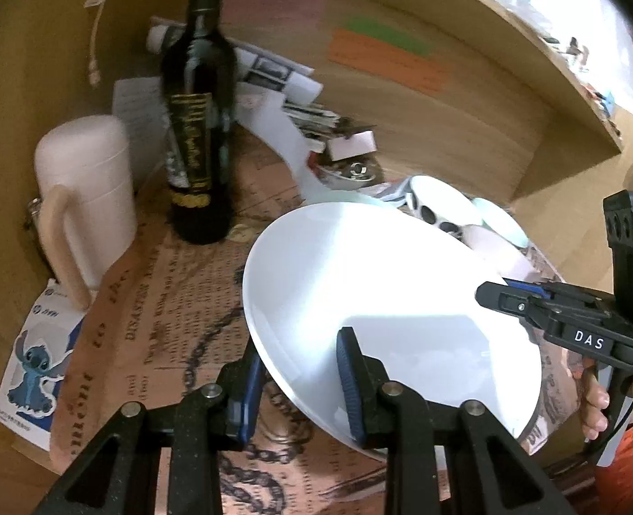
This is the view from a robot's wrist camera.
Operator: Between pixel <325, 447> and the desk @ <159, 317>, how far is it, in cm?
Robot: 16.7 centimetres.
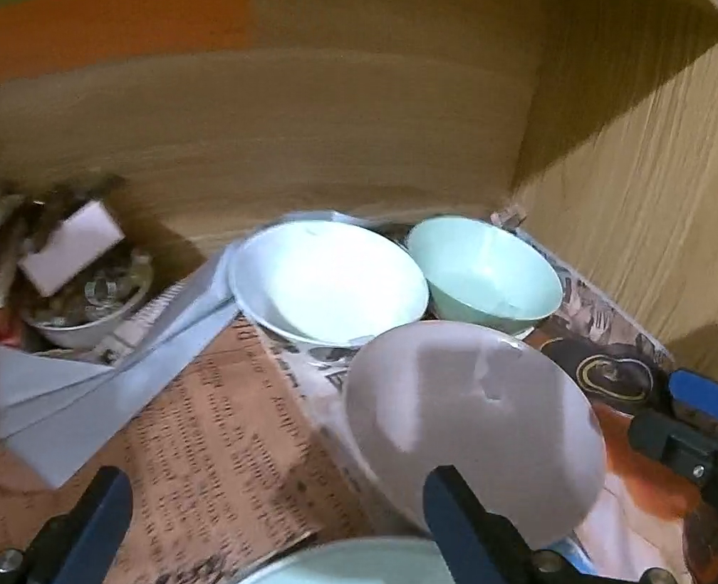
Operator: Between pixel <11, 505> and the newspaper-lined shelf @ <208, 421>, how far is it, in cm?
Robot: 13.5 centimetres.
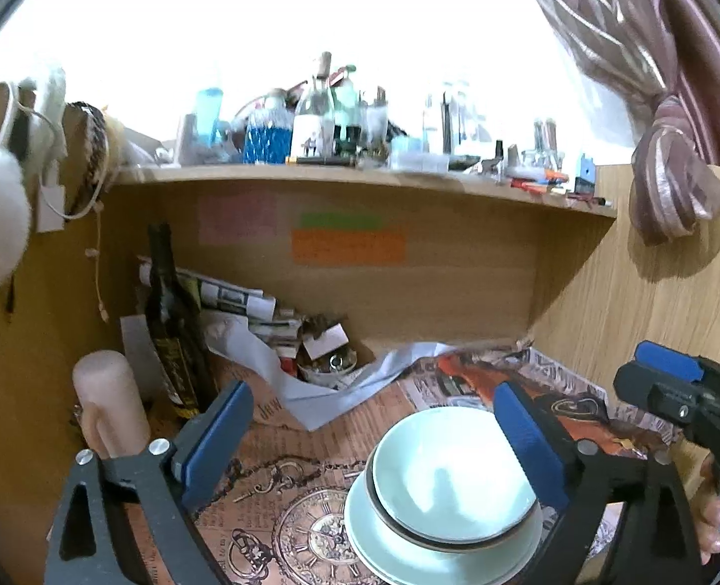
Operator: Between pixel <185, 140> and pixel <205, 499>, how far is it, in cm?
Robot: 37.7 centimetres.
